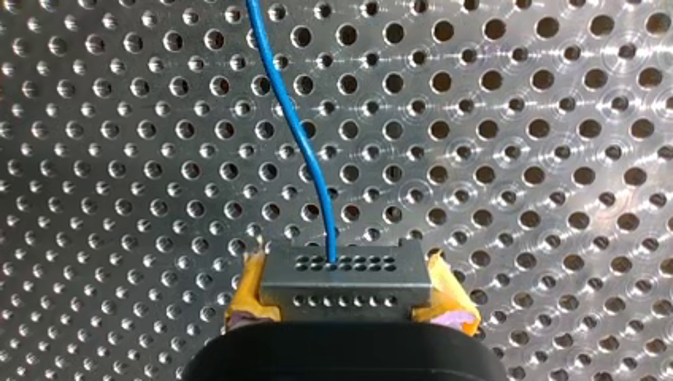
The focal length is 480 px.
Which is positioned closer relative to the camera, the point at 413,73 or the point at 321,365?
the point at 321,365

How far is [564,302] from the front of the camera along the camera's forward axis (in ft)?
0.74

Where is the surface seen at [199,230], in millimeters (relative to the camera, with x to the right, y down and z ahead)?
(-72, 14, 247)

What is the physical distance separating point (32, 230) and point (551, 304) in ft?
0.90

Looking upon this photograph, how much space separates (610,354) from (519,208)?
85 mm

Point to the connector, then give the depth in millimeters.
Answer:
(345, 273), 124 millimeters

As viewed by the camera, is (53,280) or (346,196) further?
(53,280)

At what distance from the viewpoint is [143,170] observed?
0.794 feet

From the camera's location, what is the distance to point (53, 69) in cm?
23.4

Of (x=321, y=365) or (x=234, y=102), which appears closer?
(x=321, y=365)

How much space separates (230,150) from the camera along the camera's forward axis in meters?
0.23

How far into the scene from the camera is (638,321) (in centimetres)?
22.0

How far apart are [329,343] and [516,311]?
171 mm

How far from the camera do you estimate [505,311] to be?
229 mm

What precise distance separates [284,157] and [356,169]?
0.03 m

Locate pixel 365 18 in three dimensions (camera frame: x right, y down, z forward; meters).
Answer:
(0.011, -0.078, 0.201)

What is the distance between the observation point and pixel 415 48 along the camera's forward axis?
201 millimetres

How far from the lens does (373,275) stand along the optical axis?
12.3 centimetres
